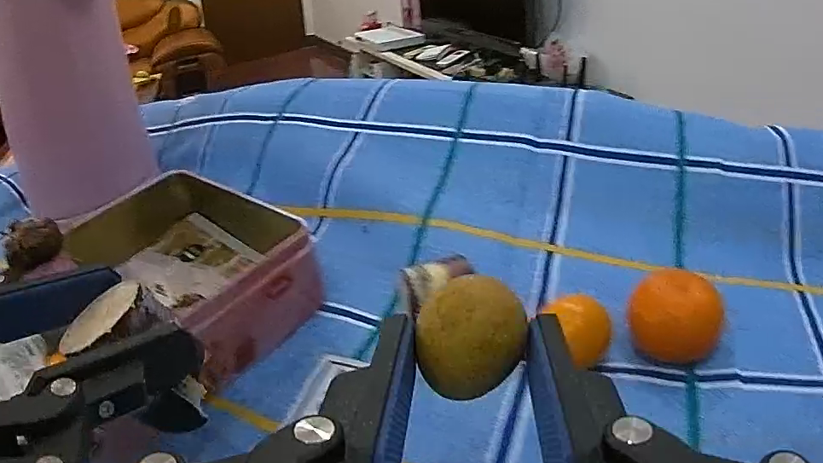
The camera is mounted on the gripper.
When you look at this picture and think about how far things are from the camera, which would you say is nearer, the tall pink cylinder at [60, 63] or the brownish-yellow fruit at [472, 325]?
The brownish-yellow fruit.

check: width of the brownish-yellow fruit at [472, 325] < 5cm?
Yes.

